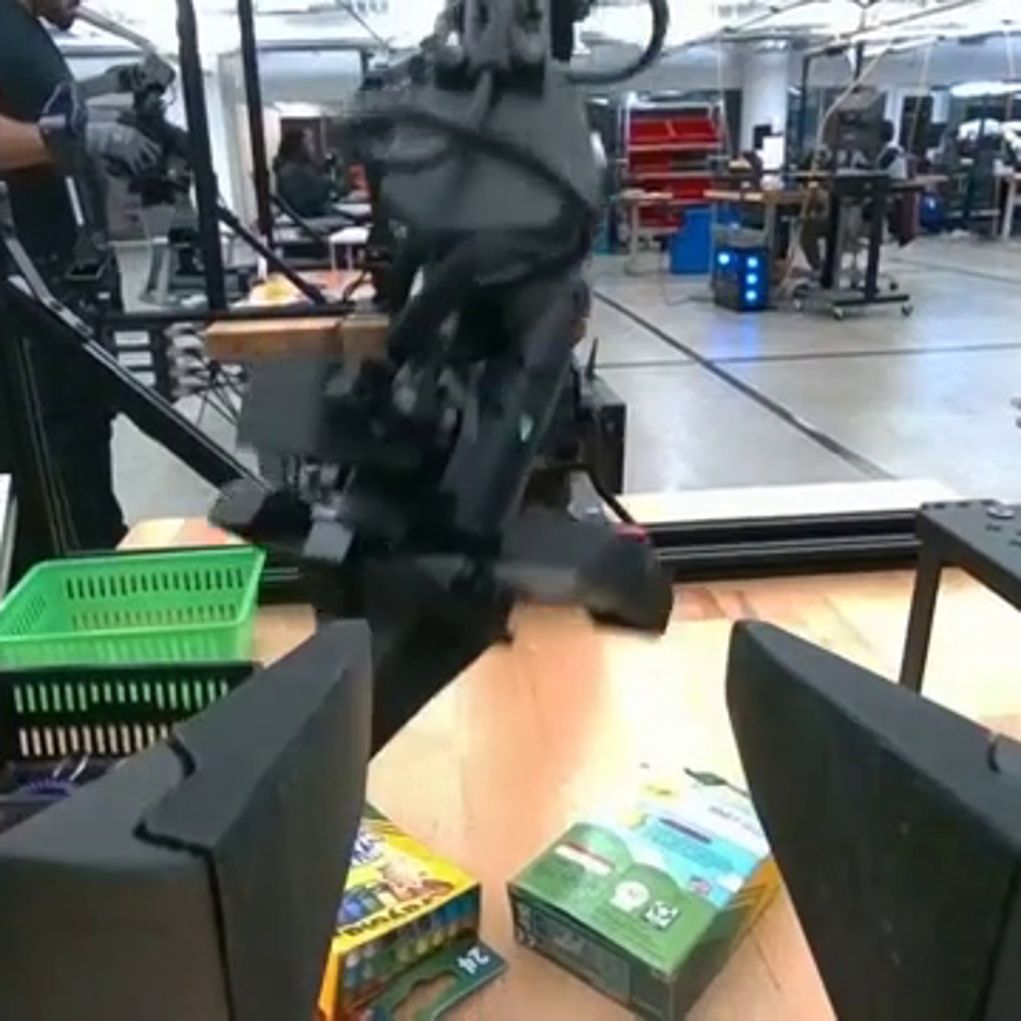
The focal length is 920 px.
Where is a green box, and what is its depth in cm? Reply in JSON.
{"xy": [636, 880], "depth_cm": 35.9}
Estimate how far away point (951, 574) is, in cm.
66.1
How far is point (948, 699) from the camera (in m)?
0.520
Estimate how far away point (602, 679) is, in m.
0.553
